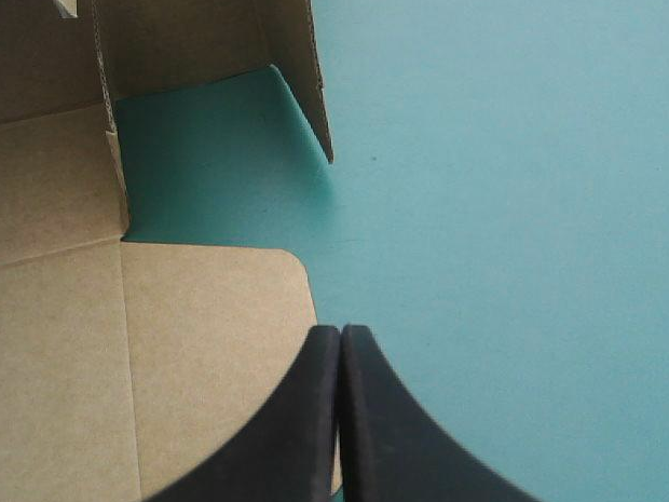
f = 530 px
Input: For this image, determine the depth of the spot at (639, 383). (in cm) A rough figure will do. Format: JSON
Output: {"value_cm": 27}
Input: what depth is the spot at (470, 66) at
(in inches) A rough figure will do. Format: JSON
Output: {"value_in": 13}
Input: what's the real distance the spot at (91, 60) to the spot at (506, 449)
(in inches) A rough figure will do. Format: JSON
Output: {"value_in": 12}
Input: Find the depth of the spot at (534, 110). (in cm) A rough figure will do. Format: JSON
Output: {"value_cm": 33}
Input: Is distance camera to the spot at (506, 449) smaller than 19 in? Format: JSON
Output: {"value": true}
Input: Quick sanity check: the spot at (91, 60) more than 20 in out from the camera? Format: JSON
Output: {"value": false}
